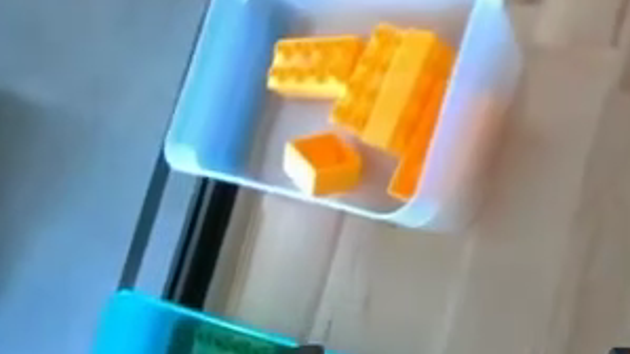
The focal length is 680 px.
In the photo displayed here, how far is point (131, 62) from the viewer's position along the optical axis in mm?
2315

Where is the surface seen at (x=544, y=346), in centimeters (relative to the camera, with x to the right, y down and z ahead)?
(10.7, 7.8, 30.1)

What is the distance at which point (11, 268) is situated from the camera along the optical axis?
2438 millimetres

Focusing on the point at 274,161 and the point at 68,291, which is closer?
the point at 274,161

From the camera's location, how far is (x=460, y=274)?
342mm

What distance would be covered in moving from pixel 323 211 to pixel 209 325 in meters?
0.099

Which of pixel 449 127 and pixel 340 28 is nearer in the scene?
pixel 449 127

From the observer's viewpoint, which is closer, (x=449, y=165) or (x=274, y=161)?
(x=449, y=165)

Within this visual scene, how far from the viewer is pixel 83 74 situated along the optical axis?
2490 millimetres

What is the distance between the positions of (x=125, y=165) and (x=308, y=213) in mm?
1832

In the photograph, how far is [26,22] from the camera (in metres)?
2.875

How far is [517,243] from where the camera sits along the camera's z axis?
1.071 ft

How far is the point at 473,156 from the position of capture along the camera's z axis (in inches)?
12.87

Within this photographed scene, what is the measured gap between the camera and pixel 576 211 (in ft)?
1.022

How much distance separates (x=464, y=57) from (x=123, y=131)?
2.032 metres

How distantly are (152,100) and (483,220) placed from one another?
75.99 inches

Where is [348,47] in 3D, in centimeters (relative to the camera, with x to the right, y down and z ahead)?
(2.1, -7.5, 41.3)

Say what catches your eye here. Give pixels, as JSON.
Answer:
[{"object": "clear bin", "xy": [346, 79]}]
